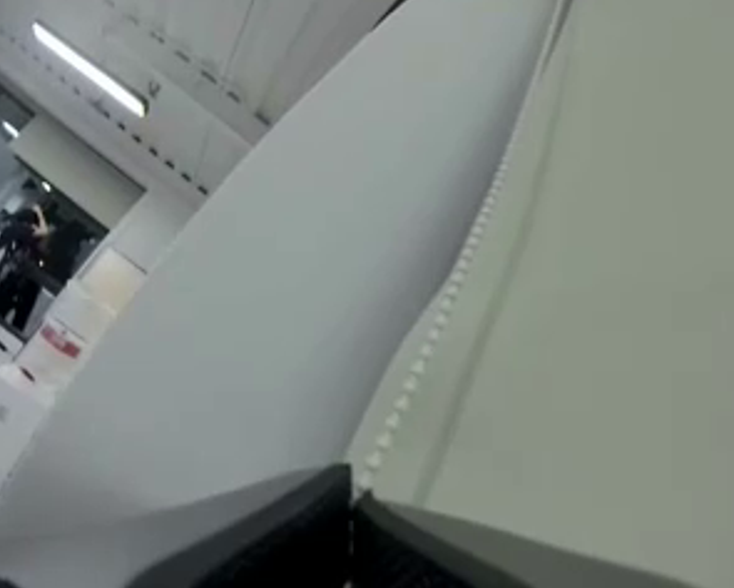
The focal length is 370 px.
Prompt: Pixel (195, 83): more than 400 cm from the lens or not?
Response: No.

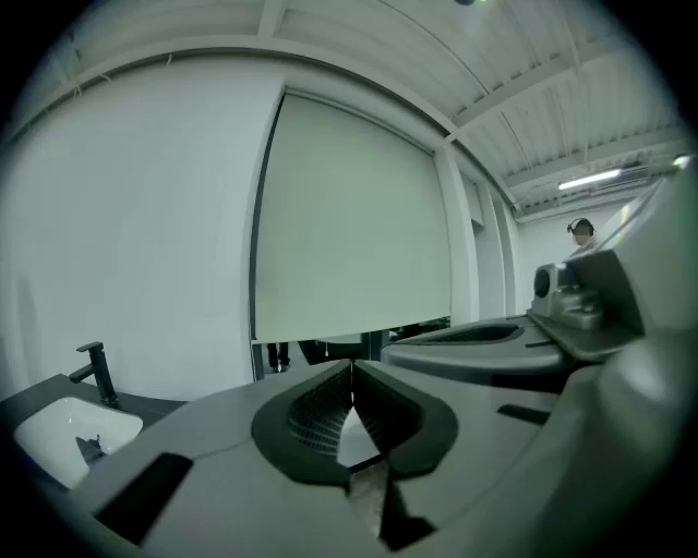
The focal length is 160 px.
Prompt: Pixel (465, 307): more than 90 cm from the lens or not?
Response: Yes.

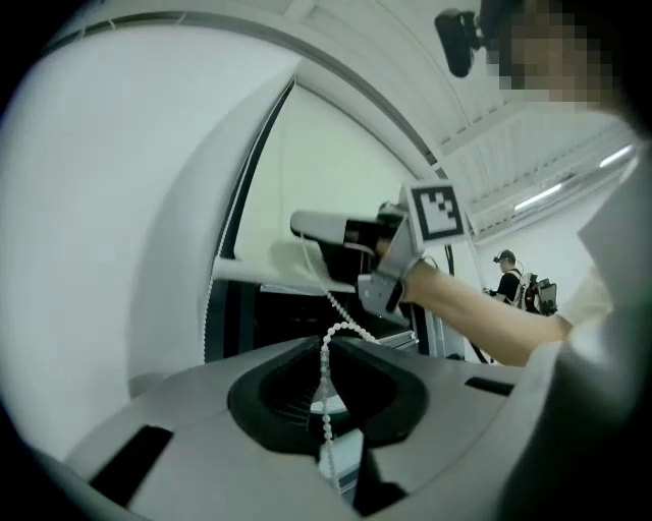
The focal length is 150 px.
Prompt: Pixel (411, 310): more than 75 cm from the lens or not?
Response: No.

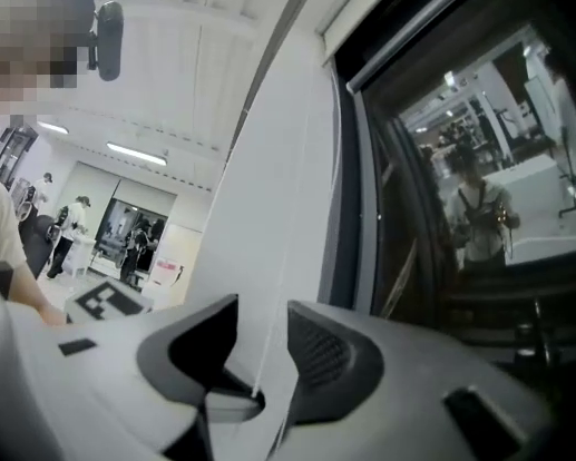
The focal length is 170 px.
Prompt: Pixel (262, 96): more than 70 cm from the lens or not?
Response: No.

